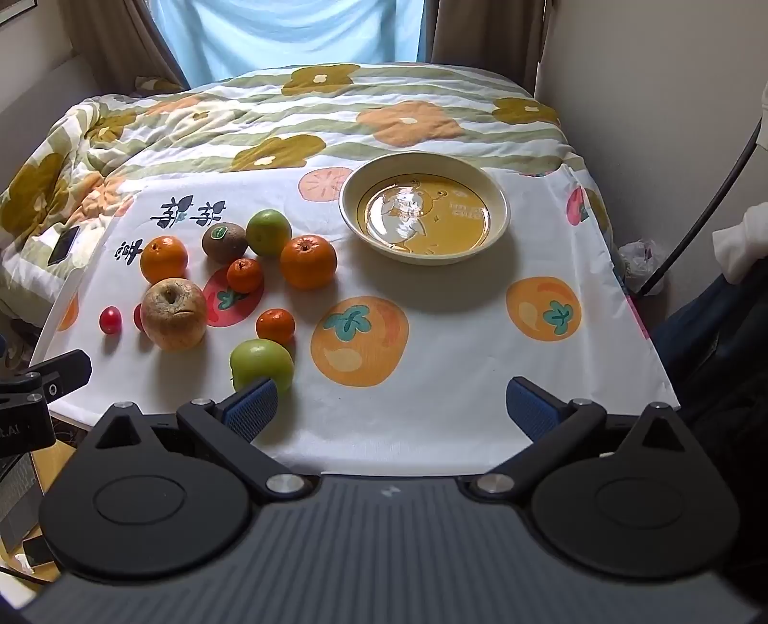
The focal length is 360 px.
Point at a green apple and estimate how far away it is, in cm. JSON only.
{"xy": [268, 233], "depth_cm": 36.6}
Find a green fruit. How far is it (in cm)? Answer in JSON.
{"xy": [254, 358], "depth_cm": 27.4}
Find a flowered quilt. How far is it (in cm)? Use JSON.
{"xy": [324, 115], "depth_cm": 95.3}
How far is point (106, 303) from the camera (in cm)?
35.8
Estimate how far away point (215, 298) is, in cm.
36.5
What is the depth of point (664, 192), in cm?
70.5
